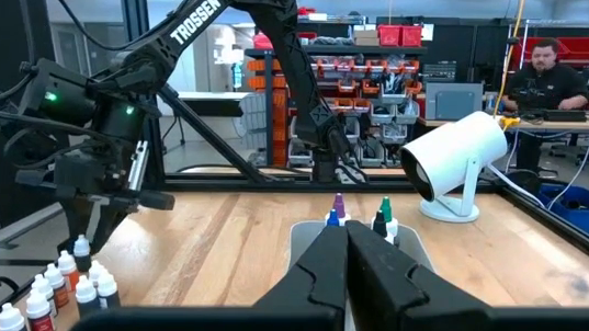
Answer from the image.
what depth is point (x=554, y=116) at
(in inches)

89 inches

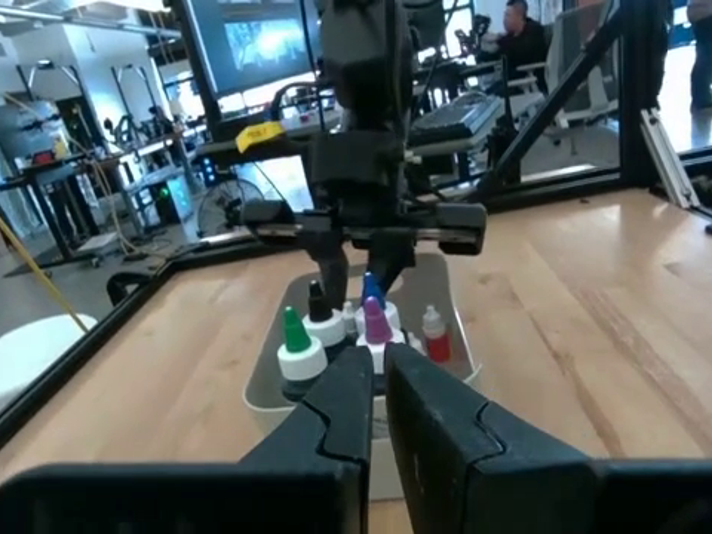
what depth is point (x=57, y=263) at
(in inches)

168 inches

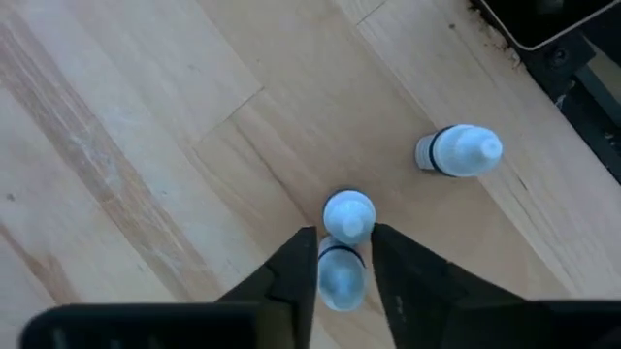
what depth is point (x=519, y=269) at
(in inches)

5 inches

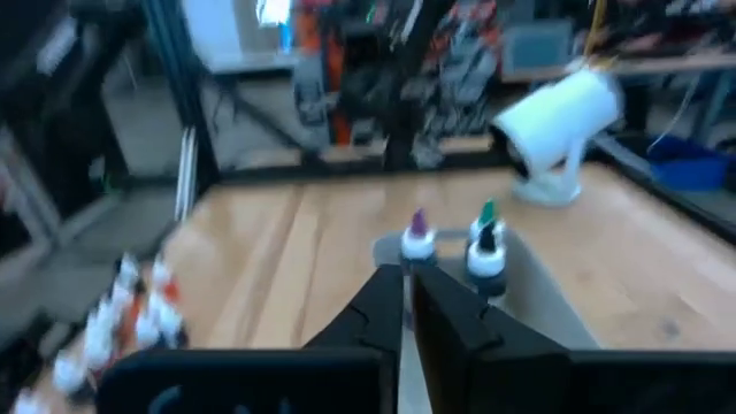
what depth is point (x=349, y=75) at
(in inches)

17 inches

